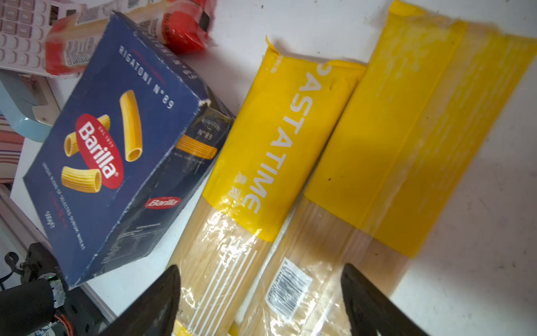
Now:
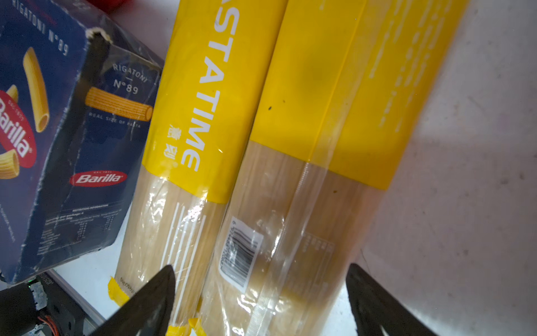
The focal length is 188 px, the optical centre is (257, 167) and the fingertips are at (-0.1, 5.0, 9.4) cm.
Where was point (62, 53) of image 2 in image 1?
[166, 106]
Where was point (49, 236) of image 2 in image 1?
[114, 248]
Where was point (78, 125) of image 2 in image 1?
[167, 163]
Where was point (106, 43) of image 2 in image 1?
[206, 106]
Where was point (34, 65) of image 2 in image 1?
[132, 105]
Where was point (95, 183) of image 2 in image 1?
[159, 206]
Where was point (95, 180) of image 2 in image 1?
[160, 203]
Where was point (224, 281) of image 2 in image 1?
[270, 310]
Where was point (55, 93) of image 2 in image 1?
[152, 134]
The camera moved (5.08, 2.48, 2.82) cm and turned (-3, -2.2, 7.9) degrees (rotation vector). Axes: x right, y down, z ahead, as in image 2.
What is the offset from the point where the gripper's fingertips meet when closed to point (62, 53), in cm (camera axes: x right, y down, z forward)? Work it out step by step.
In image 1: (166, 106)
Lens distortion: small
With the camera's turn undone = (166, 106) rotated by (3, 2.2, -7.9) degrees = (165, 109)
Disparity in x = 165 − 62 = 103 px
Pixels from centre = 165 − 257 = -92 px
Depth = (focal length × move right − pixels from centre × move ahead) ÷ disparity = (188 × 5.08 − (-92) × 2.82) ÷ 103 = (955.04 − (-259.44)) ÷ 103 = 1214.48 ÷ 103 = 11.8 cm
Right of the camera ≈ -12.2 cm
Down from the camera ≈ -6.8 cm
Offset = (right, down, depth) − fingertips = (-12.2, -6.8, 11.8) − (-0.1, 5.0, 9.4) = (-12.1, -11.8, 2.4) cm
Would the fingertips close on that exact spot? no
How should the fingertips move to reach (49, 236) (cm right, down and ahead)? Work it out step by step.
In image 1: (114, 248)
Lens distortion: small
With the camera's turn undone = (114, 248) rotated by (3, 2.2, -7.9) degrees = (139, 252)
Disparity in x = 139 − 49 = 90 px
Pixels from centre = 139 − 257 = -118 px
Depth = (focal length × move right − pixels from centre × move ahead) ÷ disparity = (188 × 5.08 − (-118) × 2.82) ÷ 90 = (955.04 − (-332.76)) ÷ 90 = 1287.8 ÷ 90 = 14.3 cm
Right of the camera ≈ -15.9 cm
Down from the camera ≈ 4.9 cm
Offset = (right, down, depth) − fingertips = (-15.9, 4.9, 14.3) − (-0.1, 5.0, 9.4) = (-15.8, -0.1, 4.9) cm
Would the fingertips close on that exact spot? no
